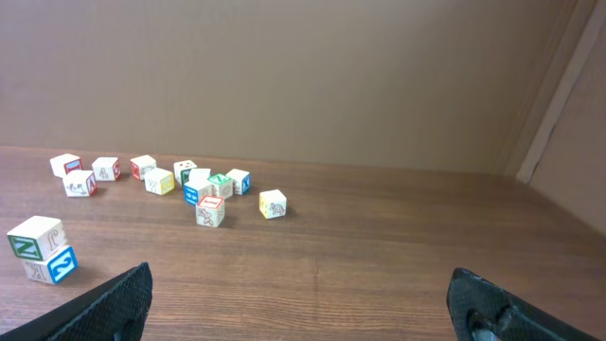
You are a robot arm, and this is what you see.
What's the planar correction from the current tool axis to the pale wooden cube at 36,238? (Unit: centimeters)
left: 24.5 / down: 10.3
